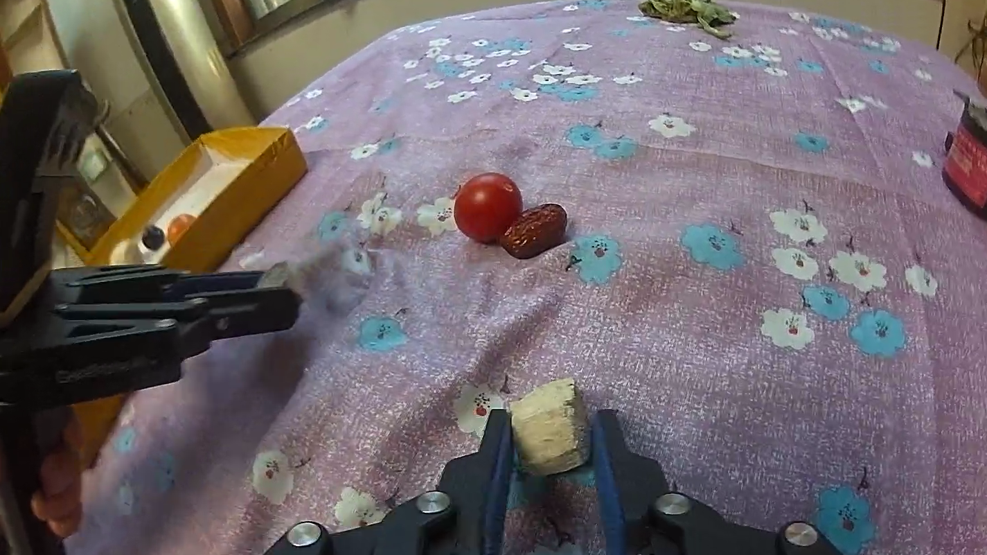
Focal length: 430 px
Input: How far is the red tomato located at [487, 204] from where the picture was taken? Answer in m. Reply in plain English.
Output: 0.170 m, roughly.
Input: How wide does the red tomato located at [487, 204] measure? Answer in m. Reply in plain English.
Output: Just about 0.031 m.
